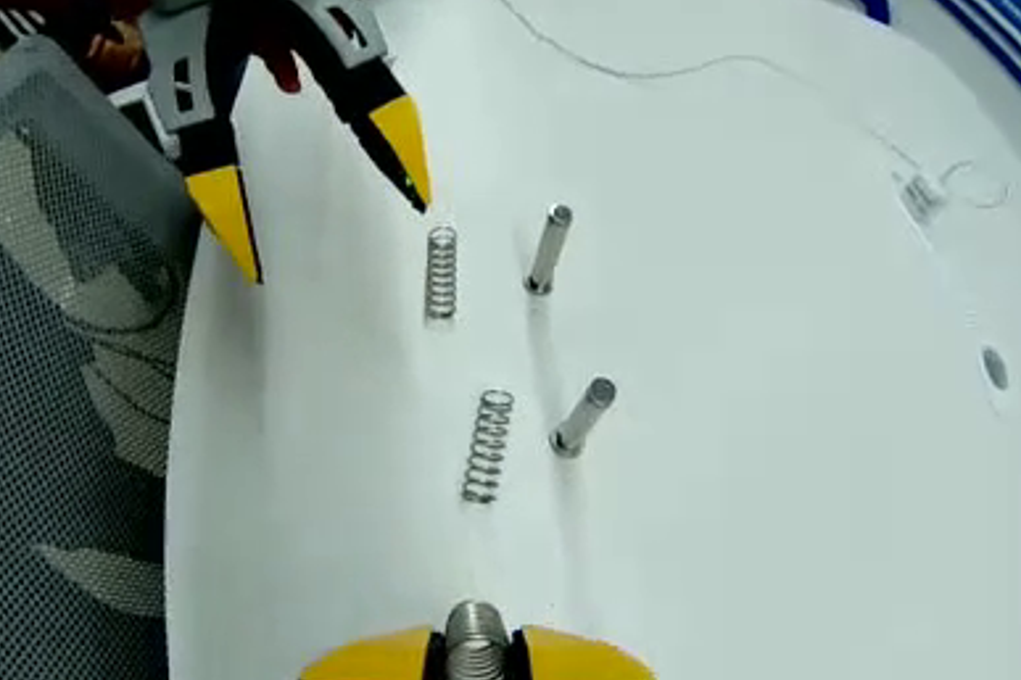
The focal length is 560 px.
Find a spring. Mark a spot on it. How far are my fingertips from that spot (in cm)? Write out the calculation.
Where the fingertips would meet: pixel (496, 622), depth ≈ 12.5 cm
Spring: pixel (489, 441), depth ≈ 25.6 cm
Forward = object depth - fingertip depth = 25.6 - 12.5 = 13.1 cm
Right of the fingertips ≈ 0.0 cm
Down from the fingertips ≈ -2.8 cm
Distance = √(forward² + right² + down²) = √(13.1² + 0.0² + (-2.8)²) = 13.4 cm
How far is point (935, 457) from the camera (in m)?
0.275
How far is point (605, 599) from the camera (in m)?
0.227
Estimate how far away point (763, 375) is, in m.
0.288
